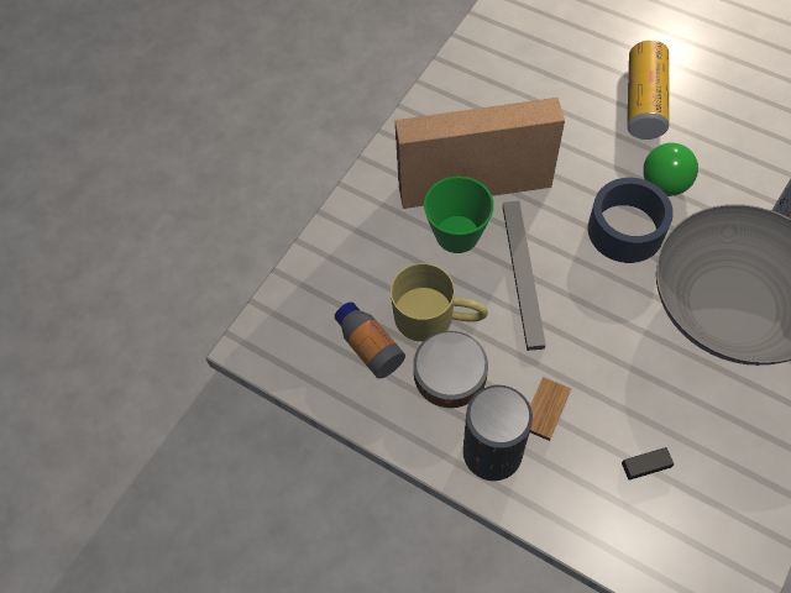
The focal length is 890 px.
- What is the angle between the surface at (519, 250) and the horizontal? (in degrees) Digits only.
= 0
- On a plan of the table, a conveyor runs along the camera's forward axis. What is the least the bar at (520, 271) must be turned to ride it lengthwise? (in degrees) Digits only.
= 1
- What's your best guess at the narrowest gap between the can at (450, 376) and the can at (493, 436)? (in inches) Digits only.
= 1.1
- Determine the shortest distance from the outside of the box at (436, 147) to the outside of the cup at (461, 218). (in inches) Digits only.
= 0.3
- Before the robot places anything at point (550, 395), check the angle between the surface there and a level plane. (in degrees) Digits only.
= 0
